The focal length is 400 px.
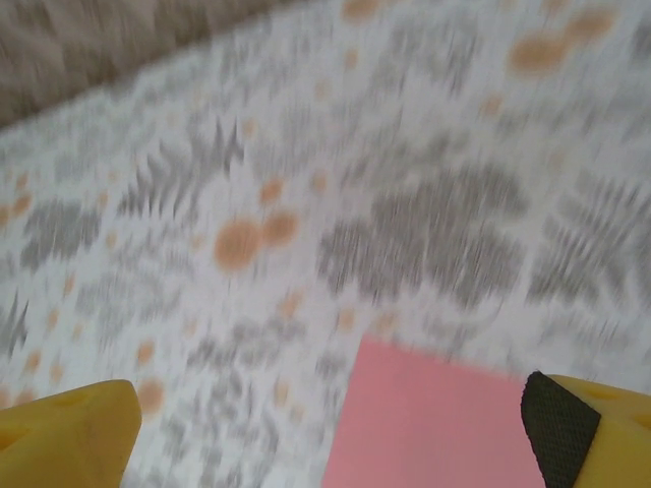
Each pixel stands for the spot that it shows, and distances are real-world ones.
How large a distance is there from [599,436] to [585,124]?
0.877 feet

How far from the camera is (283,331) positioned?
29.9 cm

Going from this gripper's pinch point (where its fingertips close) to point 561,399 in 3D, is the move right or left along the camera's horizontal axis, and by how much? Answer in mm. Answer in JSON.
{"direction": "right", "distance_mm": 46}

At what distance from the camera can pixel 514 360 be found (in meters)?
0.24

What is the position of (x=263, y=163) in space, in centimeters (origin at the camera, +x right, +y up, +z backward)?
(-5.9, 7.4, -36.4)

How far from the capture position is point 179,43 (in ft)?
1.56

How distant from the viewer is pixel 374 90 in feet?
1.14

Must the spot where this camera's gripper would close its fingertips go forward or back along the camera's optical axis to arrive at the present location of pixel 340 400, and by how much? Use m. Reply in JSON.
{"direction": "forward", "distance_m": 0.173}

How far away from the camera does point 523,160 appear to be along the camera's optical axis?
27.9 cm

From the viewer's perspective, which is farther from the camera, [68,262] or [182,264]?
[68,262]

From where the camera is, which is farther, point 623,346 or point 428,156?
point 428,156

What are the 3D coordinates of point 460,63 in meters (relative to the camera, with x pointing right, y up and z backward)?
(0.109, 0.149, -0.327)

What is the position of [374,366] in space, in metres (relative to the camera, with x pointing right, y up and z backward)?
(0.031, -0.082, -0.266)

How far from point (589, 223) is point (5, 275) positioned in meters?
0.57

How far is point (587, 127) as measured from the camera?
271 millimetres

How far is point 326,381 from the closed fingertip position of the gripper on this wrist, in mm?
190

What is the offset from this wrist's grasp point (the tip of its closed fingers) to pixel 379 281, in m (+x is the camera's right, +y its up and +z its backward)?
(0.036, 0.009, -0.192)

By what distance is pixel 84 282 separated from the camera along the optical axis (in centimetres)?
39.5

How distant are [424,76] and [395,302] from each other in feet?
0.64

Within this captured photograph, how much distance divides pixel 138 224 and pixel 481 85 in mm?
339

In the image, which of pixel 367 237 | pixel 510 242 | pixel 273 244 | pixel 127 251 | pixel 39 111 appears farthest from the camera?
pixel 39 111

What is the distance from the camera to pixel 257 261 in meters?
0.33

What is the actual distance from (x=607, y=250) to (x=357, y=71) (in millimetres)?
249

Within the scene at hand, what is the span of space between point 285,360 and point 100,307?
8.11 inches

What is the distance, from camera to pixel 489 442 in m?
0.23

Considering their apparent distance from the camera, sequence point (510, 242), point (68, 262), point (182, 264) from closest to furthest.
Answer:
point (510, 242), point (182, 264), point (68, 262)

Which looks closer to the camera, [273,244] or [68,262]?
[273,244]
